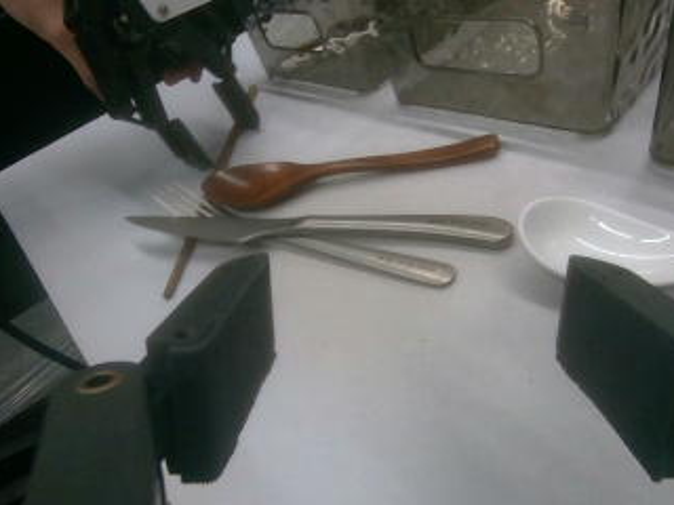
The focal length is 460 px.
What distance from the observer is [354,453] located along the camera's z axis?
161 mm

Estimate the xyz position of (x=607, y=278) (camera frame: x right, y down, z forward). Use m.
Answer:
(0.051, 0.005, 0.082)

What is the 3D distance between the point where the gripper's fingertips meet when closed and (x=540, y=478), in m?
0.080

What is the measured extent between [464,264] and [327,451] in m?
0.098

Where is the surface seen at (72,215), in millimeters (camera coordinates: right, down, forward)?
(-202, -28, 368)

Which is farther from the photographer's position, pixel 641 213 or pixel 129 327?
pixel 129 327

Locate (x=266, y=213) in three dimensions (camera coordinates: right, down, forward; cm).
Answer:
(-4.2, -2.4, 28.3)

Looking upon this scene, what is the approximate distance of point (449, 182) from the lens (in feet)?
0.813

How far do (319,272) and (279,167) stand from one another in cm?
8.7

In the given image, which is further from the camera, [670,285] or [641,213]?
[641,213]

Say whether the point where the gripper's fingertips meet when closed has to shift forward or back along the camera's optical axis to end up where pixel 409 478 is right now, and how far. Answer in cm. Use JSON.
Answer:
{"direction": "forward", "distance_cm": 3.8}

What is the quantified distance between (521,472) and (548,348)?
46 millimetres

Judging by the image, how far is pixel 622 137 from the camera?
0.226 meters

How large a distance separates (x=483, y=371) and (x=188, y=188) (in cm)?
25.4

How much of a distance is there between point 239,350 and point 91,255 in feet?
0.911

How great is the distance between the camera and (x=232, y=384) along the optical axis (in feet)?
0.256

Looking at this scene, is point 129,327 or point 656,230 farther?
point 129,327

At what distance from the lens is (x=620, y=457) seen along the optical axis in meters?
0.131

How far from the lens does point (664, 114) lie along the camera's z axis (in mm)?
186

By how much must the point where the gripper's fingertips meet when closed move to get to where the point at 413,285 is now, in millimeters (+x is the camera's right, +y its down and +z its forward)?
(17, 8, 94)

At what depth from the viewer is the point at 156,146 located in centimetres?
40.9

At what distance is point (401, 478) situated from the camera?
150 millimetres

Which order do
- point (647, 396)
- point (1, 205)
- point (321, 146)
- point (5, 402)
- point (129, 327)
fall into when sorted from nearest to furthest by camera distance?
point (647, 396) < point (129, 327) < point (321, 146) < point (1, 205) < point (5, 402)

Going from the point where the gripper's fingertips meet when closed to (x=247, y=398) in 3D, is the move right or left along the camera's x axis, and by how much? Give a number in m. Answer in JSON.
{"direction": "left", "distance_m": 0.034}

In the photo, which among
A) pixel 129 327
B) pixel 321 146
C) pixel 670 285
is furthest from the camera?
pixel 321 146

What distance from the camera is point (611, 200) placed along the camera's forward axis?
20.0 centimetres

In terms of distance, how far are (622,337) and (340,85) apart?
33.5 centimetres
